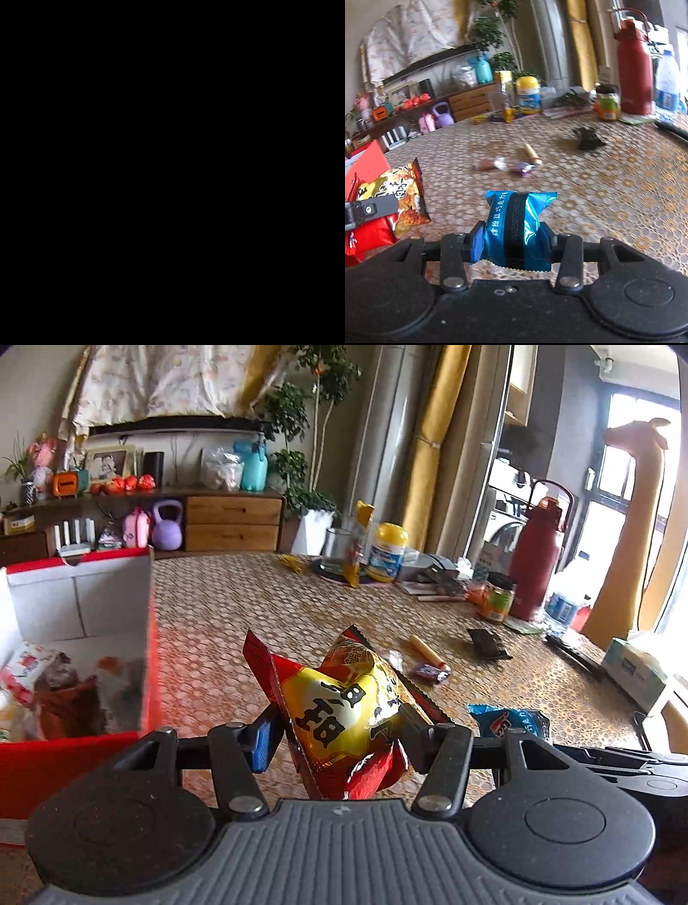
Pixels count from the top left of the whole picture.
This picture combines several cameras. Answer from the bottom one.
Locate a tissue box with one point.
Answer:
[636,673]

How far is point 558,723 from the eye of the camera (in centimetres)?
32.7

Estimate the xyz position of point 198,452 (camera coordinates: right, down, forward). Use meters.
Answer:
(-0.816, -1.029, 1.505)

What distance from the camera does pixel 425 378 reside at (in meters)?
1.283

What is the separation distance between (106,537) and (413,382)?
1809 millimetres

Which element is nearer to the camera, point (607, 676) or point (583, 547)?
point (607, 676)

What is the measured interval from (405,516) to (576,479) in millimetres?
1642

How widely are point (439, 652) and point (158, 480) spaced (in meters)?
1.737

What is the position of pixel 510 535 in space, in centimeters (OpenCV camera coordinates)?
(106.1, -60.9, 175.7)

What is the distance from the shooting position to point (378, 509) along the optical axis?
165.9 cm

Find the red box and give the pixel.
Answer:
[147,647]

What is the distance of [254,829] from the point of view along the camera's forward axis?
5.2 centimetres

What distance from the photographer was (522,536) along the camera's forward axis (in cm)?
56.4

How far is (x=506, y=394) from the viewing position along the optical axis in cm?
116.4

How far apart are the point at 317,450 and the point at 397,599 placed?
1.419 metres

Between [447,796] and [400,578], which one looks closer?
[447,796]

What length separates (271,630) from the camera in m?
0.402

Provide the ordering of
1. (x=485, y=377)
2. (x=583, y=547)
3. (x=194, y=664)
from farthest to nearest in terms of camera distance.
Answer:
(x=583, y=547)
(x=485, y=377)
(x=194, y=664)

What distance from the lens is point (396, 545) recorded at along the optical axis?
0.579 meters
